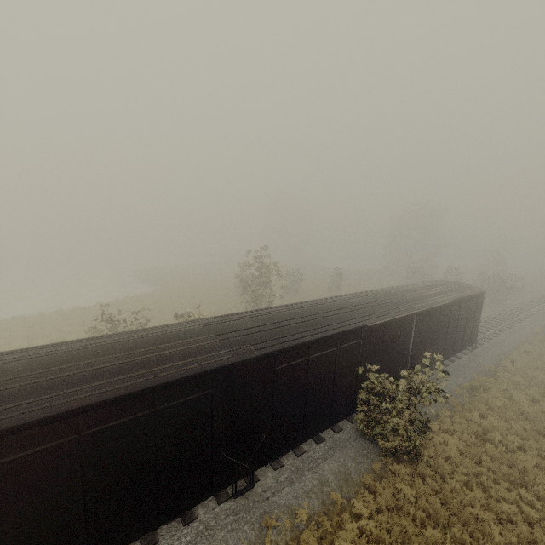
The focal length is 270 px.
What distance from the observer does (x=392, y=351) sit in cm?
1170

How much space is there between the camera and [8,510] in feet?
15.2

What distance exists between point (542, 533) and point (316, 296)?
27.4 metres

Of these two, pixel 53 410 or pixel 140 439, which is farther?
pixel 140 439

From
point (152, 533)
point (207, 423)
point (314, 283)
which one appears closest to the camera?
point (207, 423)

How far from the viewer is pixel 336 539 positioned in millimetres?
7754

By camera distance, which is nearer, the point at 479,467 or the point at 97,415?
the point at 97,415

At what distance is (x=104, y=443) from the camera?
538cm

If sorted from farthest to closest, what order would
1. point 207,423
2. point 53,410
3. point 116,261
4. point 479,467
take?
point 116,261 > point 479,467 > point 207,423 > point 53,410

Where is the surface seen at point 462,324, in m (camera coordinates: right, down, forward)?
(11.44, 3.15, 16.38)

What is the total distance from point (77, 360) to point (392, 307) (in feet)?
37.6

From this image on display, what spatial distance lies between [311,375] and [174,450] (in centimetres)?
437

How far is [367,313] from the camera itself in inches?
436

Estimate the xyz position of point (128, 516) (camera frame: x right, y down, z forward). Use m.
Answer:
(-3.13, 5.29, 5.91)

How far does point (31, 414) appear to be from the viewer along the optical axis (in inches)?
185

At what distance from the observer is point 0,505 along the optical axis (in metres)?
4.56

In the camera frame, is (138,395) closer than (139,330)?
Yes

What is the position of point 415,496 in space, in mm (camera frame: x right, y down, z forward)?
(4834, 7575, 9234)
